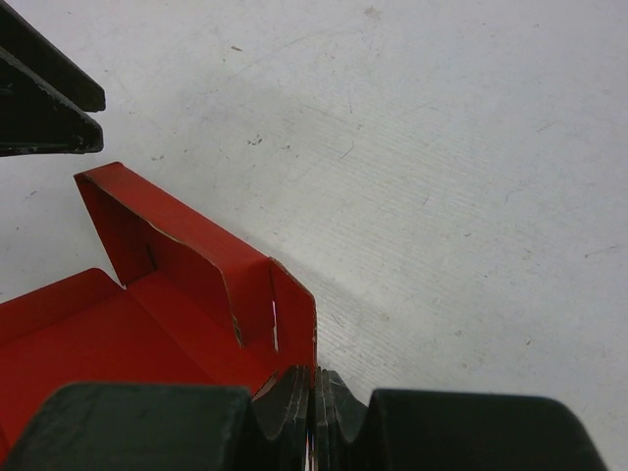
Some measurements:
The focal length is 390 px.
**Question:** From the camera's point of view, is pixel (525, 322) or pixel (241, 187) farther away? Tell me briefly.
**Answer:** Checking pixel (241, 187) against pixel (525, 322), the farther from the camera turns out to be pixel (241, 187).

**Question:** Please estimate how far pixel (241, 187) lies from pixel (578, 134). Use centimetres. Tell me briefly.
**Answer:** Going straight from pixel (241, 187) to pixel (578, 134) covers 24.2 cm.

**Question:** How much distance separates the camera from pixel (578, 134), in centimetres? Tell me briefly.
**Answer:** Pixel (578, 134) has a depth from the camera of 26.9 cm.

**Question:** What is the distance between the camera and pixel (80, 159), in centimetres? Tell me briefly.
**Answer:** From the viewpoint of this photo, pixel (80, 159) is 30.9 cm away.

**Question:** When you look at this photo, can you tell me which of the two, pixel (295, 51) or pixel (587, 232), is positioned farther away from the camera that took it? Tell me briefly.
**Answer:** Of the pair pixel (295, 51) and pixel (587, 232), the one farther out is pixel (295, 51).

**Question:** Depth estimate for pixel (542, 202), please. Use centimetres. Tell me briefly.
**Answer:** In camera coordinates, pixel (542, 202) has a depth of 24.9 cm.

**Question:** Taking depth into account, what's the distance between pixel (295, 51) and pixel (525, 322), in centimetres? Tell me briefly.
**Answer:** The actual distance between pixel (295, 51) and pixel (525, 322) is close to 27.8 cm.

